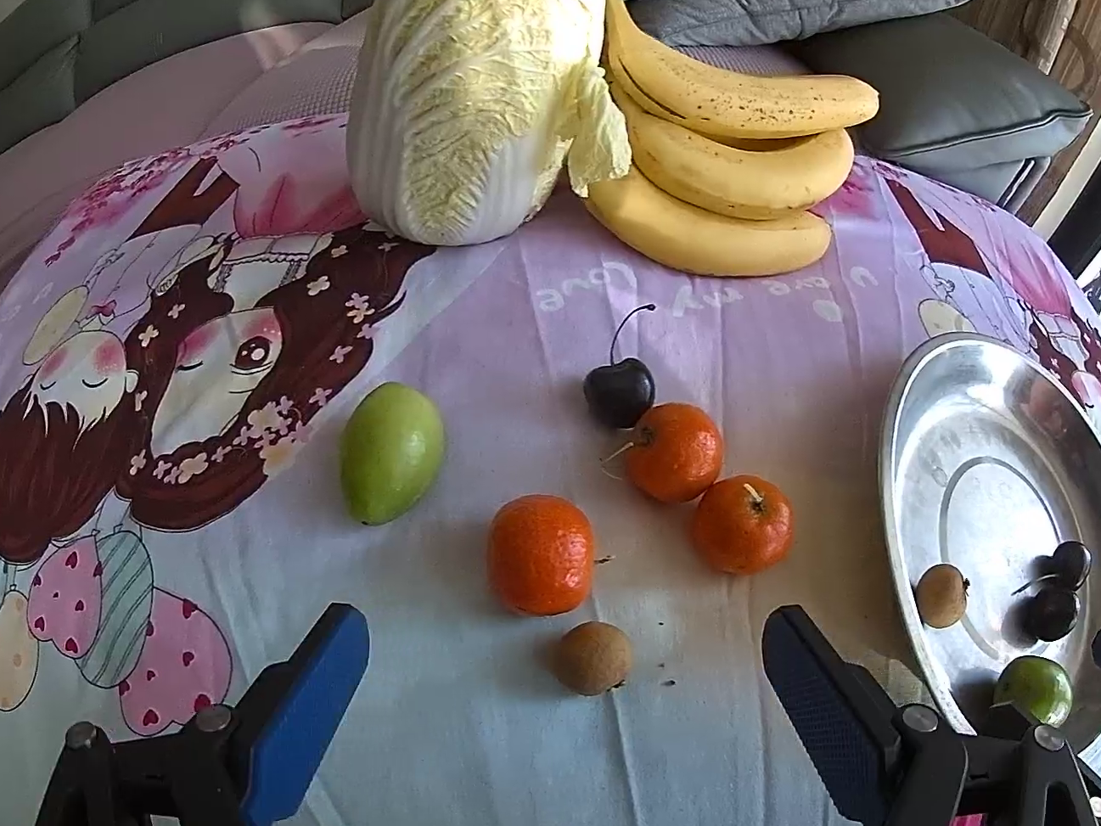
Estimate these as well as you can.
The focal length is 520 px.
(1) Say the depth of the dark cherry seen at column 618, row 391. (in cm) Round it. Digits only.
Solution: 20
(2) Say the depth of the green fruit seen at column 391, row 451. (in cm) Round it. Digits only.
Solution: 17
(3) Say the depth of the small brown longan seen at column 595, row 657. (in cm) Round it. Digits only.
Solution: 15
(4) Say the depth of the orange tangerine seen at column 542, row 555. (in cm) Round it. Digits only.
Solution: 16
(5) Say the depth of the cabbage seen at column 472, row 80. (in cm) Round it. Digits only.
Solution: 15
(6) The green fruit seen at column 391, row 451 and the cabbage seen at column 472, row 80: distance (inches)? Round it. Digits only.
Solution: 6
